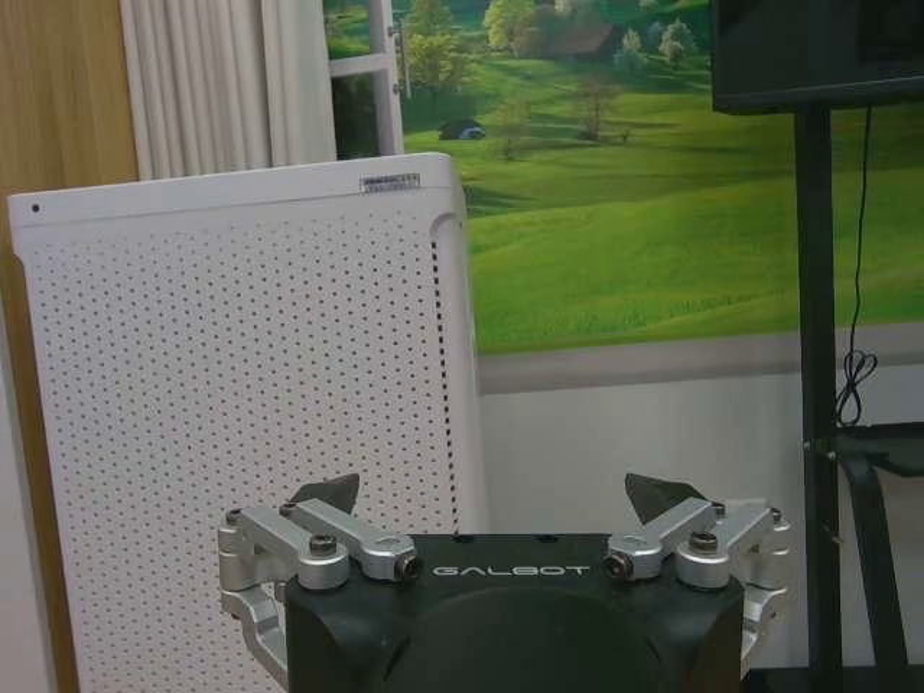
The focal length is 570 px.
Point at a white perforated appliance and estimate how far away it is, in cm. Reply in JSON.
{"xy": [254, 332], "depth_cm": 68.4}
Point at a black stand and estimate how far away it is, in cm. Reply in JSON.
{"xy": [892, 448], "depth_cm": 95.7}
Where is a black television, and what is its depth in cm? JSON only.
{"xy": [784, 54], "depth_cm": 84.4}
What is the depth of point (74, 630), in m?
0.741
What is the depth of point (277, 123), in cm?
102.8
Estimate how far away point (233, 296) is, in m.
0.682
